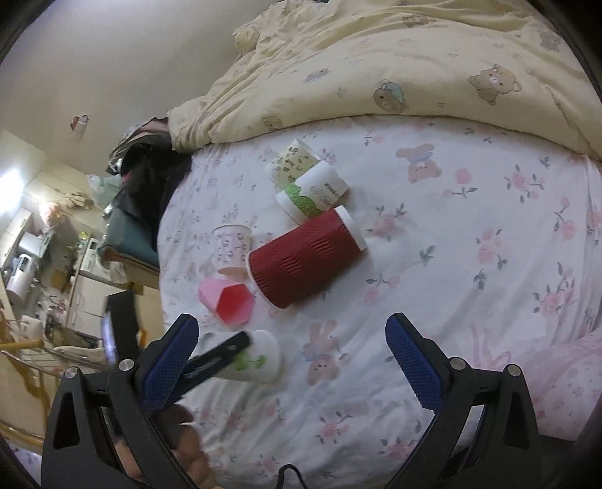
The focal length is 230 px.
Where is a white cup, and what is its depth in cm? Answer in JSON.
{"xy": [233, 238], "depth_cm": 36.5}
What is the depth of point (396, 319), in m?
0.101
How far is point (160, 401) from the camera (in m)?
0.064
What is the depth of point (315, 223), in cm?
25.6
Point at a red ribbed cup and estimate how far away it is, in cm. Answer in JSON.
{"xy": [295, 265], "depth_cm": 24.9}
